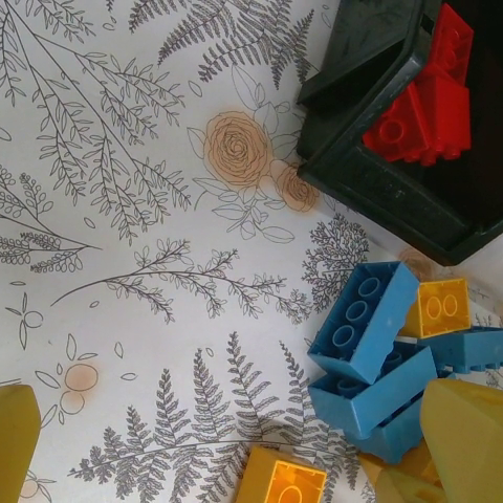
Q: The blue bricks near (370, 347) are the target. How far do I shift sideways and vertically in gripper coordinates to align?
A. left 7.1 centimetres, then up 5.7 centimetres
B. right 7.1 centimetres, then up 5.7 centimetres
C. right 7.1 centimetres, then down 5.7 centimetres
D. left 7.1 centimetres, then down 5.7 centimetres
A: C
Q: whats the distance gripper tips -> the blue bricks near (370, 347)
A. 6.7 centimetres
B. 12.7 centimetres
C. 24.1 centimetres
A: B
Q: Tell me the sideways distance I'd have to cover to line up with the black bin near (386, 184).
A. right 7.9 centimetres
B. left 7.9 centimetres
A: A
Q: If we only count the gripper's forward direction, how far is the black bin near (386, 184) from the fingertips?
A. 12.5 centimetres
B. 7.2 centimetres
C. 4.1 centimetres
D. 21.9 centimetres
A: A
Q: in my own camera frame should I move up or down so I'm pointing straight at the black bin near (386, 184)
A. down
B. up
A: B
